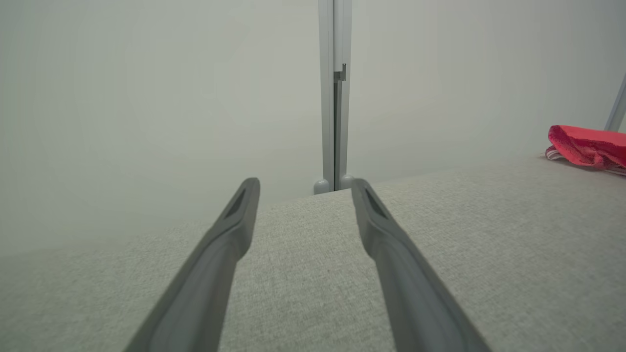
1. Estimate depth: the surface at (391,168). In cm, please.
Maybe 63.8 cm.
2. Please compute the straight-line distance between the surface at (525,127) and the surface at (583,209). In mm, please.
Approximately 651 mm.
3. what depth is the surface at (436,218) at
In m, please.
Maybe 0.216 m.
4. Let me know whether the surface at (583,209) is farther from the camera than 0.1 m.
yes
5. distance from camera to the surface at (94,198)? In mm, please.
The depth is 462 mm.
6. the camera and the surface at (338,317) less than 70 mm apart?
no
